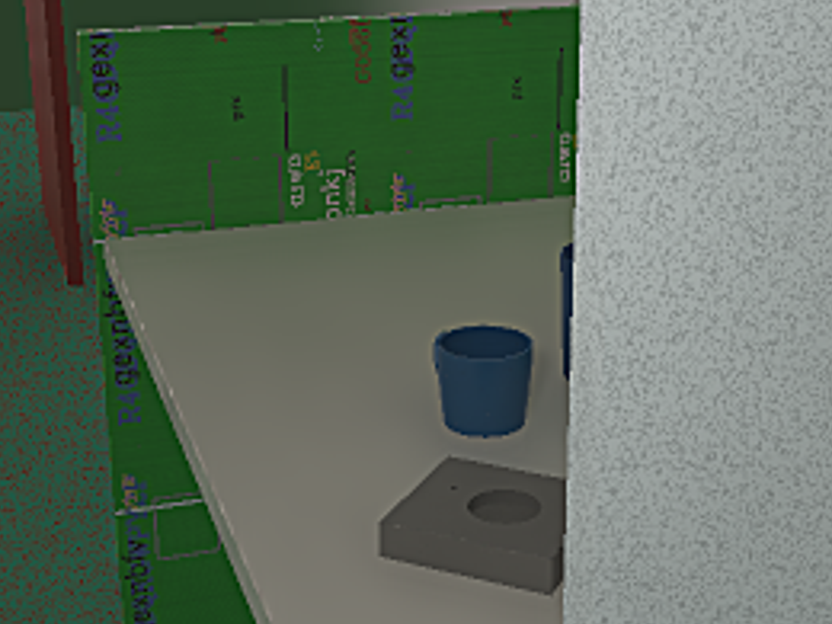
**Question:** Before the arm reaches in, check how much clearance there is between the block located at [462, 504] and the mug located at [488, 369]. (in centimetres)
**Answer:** 8.8

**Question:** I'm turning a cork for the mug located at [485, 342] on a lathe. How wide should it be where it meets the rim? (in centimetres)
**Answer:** 7.1

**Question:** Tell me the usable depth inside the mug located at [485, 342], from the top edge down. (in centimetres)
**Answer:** 6.2

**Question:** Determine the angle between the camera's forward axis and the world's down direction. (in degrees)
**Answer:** 70

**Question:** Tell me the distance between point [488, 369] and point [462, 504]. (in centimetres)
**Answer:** 16.3

